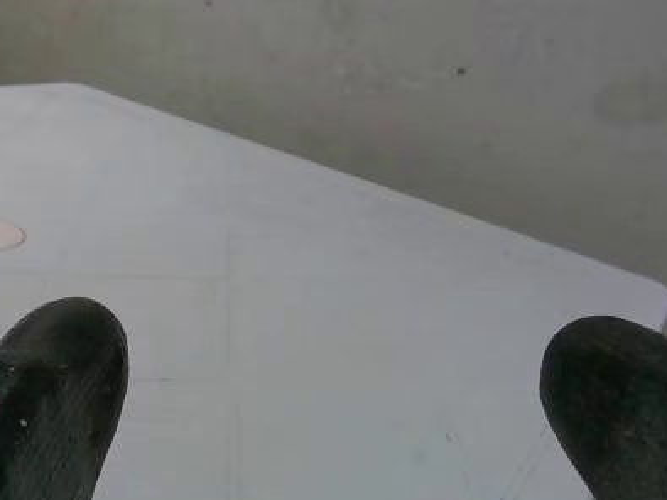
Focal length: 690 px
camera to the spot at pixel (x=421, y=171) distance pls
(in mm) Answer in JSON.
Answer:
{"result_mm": 855}
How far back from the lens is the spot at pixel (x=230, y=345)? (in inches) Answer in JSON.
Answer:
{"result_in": 15.6}
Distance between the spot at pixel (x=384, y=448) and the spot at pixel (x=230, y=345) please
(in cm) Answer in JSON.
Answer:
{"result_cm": 11.2}
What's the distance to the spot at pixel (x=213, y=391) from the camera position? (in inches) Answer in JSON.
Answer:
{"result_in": 13.9}
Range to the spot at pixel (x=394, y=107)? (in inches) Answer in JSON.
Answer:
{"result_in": 33.5}
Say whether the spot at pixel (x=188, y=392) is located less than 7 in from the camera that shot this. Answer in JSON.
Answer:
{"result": false}
